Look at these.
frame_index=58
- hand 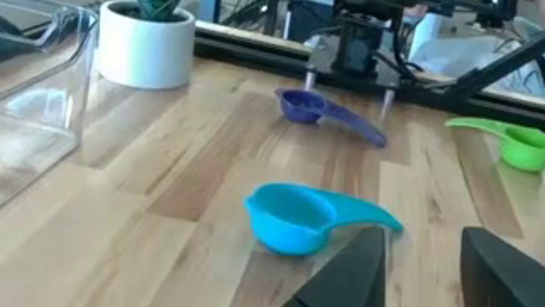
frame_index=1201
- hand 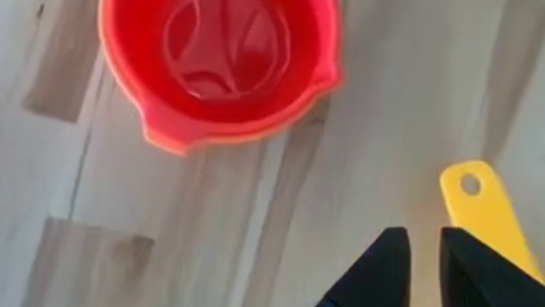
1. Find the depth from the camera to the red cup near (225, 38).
approximately 24.7 centimetres
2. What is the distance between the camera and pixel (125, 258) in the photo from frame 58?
approximately 36.9 centimetres
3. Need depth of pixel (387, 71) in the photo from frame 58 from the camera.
approximately 73.4 centimetres
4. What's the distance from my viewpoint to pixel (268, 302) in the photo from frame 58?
approximately 34.4 centimetres
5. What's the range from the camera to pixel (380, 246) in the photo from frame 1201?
approximately 9.4 centimetres
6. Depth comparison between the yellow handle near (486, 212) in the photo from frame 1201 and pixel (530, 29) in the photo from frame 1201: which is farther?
pixel (530, 29) in the photo from frame 1201
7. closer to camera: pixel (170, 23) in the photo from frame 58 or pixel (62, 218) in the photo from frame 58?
pixel (62, 218) in the photo from frame 58
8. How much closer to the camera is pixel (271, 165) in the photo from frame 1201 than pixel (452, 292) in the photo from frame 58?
10.9 centimetres
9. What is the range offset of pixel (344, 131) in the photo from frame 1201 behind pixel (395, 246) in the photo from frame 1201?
approximately 17.4 centimetres
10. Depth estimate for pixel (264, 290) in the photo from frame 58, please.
approximately 35.4 centimetres
